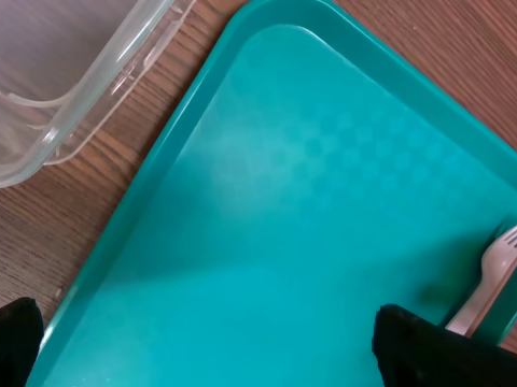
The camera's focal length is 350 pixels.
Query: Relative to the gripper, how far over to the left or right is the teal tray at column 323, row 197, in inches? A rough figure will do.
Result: 3 inches to the right to line up with the teal tray at column 323, row 197.
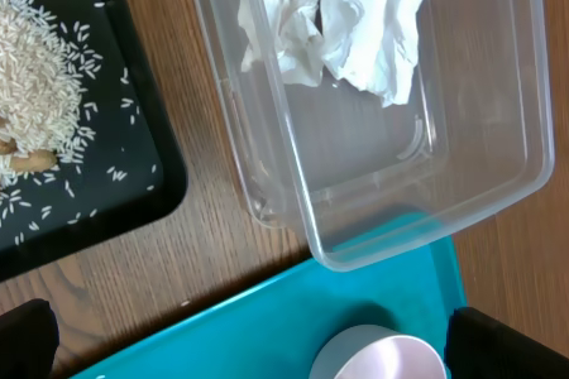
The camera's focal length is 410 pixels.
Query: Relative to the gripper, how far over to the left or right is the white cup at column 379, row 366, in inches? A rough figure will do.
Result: 5 inches to the right to line up with the white cup at column 379, row 366.
